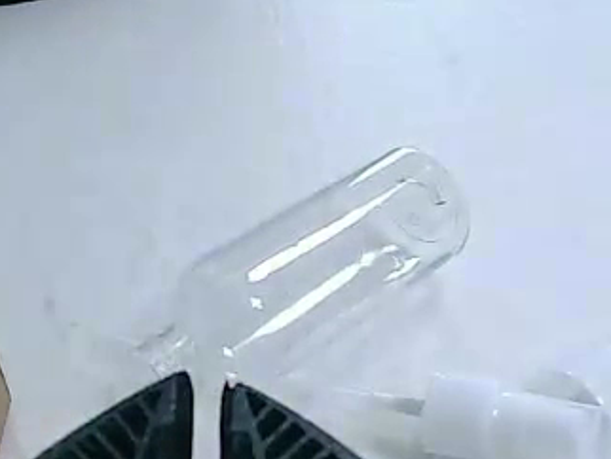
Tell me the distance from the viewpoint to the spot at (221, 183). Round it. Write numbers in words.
forty centimetres

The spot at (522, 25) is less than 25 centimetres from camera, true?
no

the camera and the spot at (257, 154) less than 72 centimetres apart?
yes

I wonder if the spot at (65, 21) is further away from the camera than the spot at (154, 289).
yes

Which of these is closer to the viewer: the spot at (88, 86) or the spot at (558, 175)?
the spot at (558, 175)

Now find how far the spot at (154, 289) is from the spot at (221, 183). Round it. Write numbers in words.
seven centimetres

